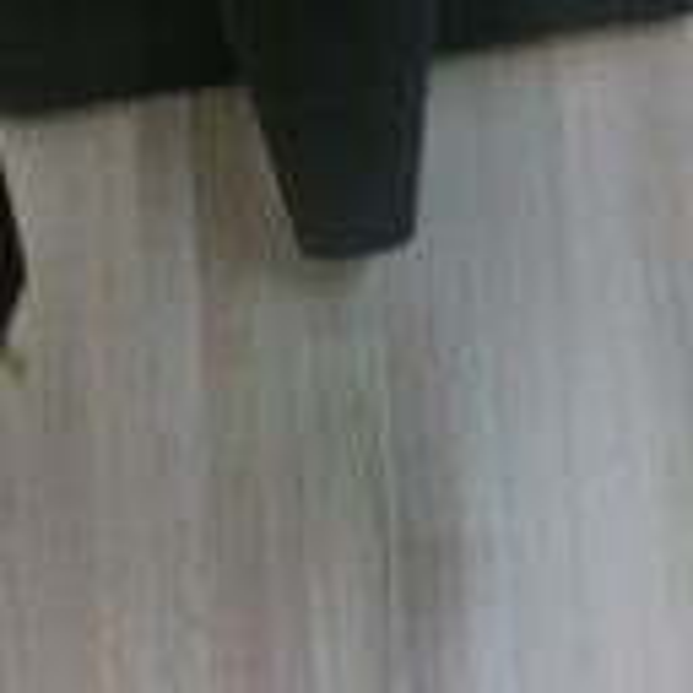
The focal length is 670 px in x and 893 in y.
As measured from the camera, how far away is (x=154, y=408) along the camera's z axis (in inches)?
8.95

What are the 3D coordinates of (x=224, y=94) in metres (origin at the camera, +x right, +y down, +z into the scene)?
(-0.043, -0.066, 0.235)

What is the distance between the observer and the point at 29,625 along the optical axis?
22.4cm

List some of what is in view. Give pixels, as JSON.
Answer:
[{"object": "fryer handle", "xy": [343, 138]}]

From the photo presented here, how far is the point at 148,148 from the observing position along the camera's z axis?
0.236 m

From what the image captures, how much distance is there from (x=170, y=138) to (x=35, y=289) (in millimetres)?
61

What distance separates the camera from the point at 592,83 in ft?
0.739

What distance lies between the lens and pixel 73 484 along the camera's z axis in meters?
0.228

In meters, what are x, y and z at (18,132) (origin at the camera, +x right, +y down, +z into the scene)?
(-0.117, -0.056, 0.240)

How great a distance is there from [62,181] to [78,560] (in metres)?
0.098

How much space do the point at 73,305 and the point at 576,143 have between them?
0.176 metres

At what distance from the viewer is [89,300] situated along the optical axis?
233mm

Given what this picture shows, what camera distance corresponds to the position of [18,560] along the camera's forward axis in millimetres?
227

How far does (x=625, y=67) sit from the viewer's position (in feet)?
0.738
